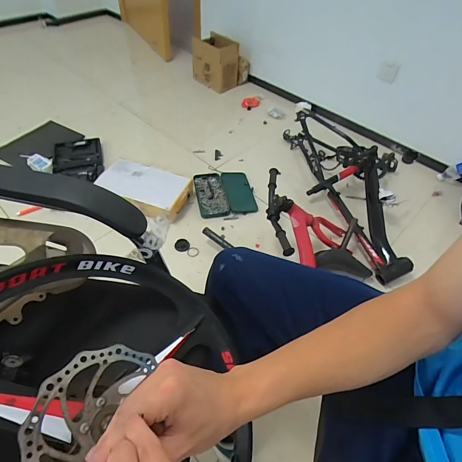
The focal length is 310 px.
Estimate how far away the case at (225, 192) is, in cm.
134.8
